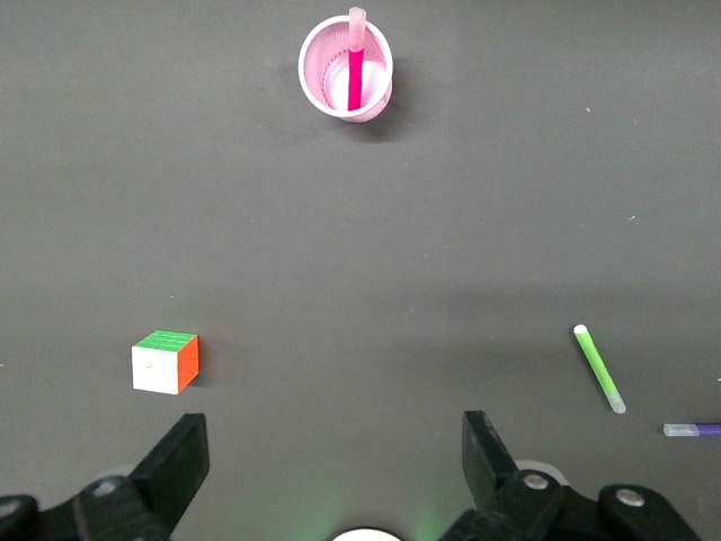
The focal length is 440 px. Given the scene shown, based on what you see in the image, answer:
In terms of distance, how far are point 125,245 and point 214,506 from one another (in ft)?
1.338

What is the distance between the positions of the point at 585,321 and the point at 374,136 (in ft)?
1.125

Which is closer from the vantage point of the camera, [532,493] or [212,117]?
[532,493]

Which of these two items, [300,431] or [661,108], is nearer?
[661,108]

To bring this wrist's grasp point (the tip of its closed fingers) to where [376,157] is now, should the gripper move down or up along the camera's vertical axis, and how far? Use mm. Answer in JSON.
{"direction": "up", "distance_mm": 202}

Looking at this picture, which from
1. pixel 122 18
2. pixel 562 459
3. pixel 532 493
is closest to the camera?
pixel 532 493

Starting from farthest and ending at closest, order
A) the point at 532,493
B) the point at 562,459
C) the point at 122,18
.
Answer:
the point at 562,459
the point at 122,18
the point at 532,493

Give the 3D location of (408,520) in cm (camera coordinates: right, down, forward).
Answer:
(6.4, 35.4, 62.7)

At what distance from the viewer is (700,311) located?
52.1 centimetres

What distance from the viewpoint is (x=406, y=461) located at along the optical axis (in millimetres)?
606

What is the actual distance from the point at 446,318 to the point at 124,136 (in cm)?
46.4

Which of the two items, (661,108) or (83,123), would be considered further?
(83,123)

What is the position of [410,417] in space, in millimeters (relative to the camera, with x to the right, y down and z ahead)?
(63, 192, 590)

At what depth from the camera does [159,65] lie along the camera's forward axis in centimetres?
51.8

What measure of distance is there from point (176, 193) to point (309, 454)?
398 millimetres

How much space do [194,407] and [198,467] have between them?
52.6cm

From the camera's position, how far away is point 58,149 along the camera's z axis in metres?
0.552

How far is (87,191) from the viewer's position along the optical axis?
562mm

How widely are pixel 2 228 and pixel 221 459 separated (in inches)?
17.20

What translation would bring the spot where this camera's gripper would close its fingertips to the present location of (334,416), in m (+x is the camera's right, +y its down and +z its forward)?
(-0.031, 0.132, 0.436)

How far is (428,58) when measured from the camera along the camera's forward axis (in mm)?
489

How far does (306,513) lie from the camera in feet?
2.103

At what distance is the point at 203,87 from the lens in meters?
0.519

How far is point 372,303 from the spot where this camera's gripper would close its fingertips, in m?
0.396

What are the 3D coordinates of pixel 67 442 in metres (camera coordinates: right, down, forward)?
(-0.449, 0.252, 0.654)

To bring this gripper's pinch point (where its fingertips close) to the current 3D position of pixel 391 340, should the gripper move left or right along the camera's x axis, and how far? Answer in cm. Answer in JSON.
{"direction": "right", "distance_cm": 4.6}

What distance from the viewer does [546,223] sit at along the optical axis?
0.516 meters
